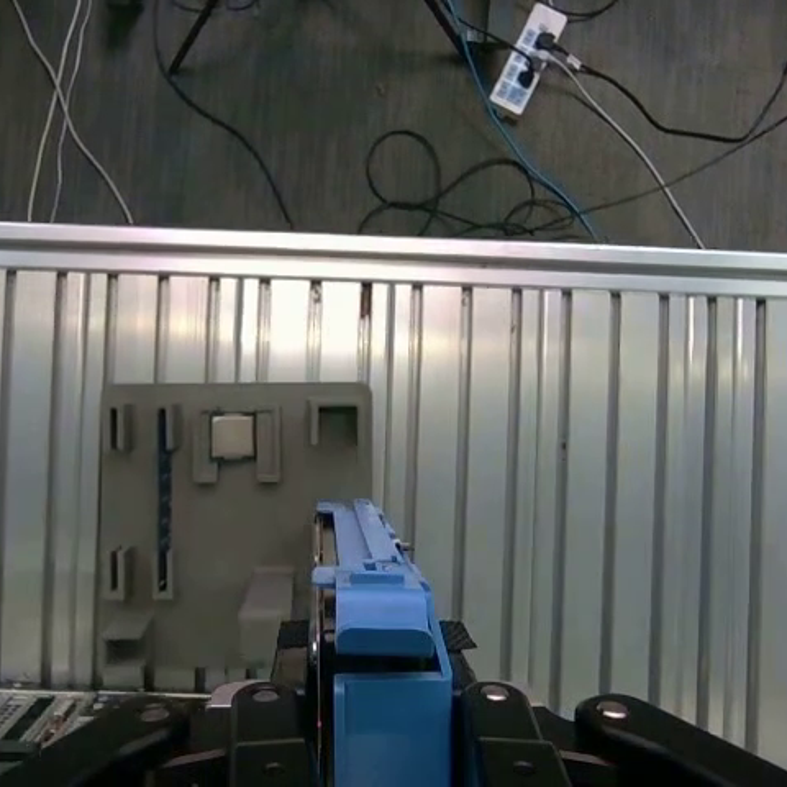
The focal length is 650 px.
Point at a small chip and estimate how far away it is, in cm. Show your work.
Position in the image: (233, 436)
Edges: (232, 413), (232, 459)
Apparent span = 459 − 413 = 46 px
Actual span ≈ 3.5 cm
Distance = focal length × actual span ÷ apparent span = 650 × 3.5 ÷ 46 = 49.5 cm
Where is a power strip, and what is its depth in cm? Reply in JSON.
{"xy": [527, 36], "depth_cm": 134.4}
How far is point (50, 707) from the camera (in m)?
0.460
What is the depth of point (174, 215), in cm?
135.2
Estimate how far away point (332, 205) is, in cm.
136.1
